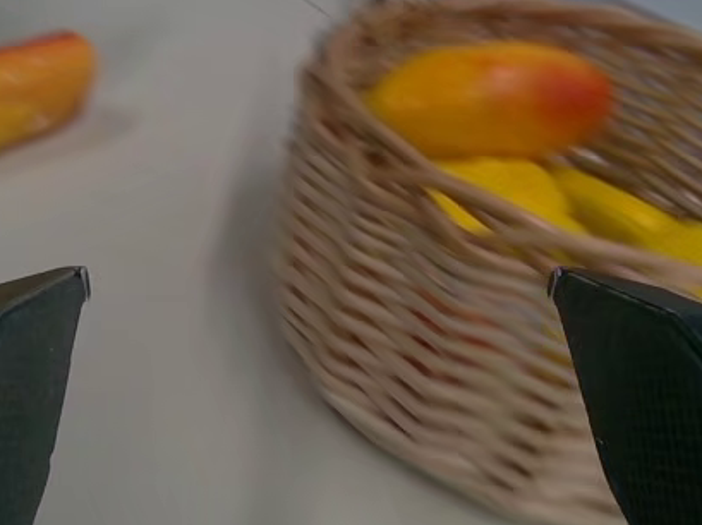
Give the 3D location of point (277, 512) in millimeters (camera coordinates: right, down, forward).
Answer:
(-23, 75, 206)

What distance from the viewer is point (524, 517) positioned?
0.695ft

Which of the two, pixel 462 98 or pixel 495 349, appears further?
pixel 462 98

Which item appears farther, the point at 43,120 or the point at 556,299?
the point at 43,120

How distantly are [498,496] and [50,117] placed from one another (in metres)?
0.271

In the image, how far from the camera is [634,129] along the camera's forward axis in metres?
0.324

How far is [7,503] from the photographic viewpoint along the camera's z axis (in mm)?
70

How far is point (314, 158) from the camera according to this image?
0.209m

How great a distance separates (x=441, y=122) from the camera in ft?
0.895

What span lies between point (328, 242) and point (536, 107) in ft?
0.406

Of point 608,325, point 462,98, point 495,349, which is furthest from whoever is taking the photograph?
point 462,98

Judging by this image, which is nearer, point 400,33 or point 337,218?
point 337,218

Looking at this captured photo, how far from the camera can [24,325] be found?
2.96 inches

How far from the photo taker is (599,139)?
32.8 cm

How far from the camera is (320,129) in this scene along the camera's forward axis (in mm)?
205

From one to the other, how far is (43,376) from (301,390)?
167mm

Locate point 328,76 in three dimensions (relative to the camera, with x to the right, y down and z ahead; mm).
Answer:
(-7, -59, 211)

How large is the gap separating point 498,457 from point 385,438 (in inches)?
1.42

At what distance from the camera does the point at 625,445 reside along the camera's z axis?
86 millimetres

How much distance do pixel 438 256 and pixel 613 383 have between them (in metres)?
0.090

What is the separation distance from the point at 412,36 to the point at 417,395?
0.517 feet

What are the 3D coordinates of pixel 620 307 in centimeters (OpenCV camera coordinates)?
(3.3, 0.6, 8.8)

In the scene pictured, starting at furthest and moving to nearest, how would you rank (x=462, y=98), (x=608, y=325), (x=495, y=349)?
(x=462, y=98)
(x=495, y=349)
(x=608, y=325)
